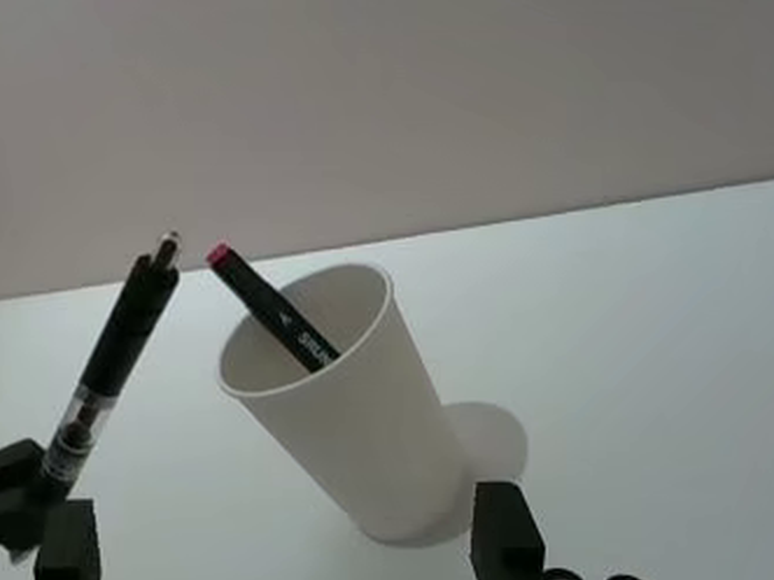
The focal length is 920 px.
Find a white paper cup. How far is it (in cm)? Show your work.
Pixel: (364, 425)
Opposite edges: (299, 462), (415, 348)
Size in pixels = √((415 − 299)² + (462 − 348)²) = 163 px
True size ≈ 7.3 cm
Depth = focal length × true size ÷ size in pixels = 920 × 7.3 ÷ 163 = 41.2 cm
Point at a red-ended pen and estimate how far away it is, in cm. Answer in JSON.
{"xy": [259, 296], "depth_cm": 43.9}
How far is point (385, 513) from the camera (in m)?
0.42
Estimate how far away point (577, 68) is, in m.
0.52
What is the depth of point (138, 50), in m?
0.67
